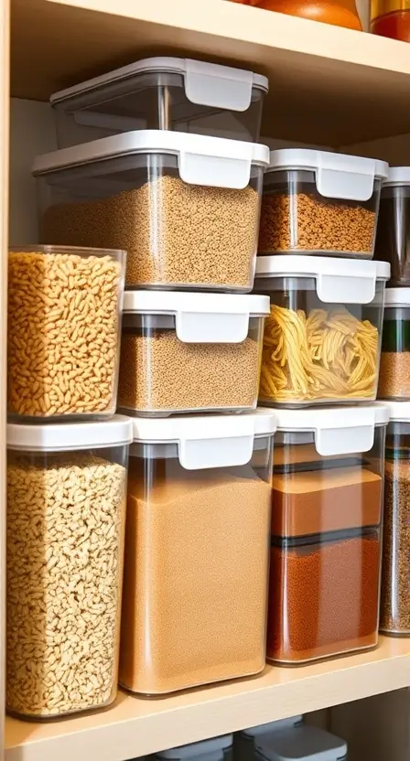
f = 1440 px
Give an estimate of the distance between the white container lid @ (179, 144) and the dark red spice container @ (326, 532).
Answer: 0.4 metres.
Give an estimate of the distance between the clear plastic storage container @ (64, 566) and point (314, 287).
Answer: 0.4 metres.
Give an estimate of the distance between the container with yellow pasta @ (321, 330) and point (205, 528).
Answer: 0.2 metres.
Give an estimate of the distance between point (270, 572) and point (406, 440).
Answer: 0.2 metres.
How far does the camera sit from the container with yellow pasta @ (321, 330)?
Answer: 1.3 metres.
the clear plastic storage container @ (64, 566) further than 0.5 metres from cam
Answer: Yes.
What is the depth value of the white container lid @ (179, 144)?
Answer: 1.2 metres.
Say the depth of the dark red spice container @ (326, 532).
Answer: 1.3 metres.
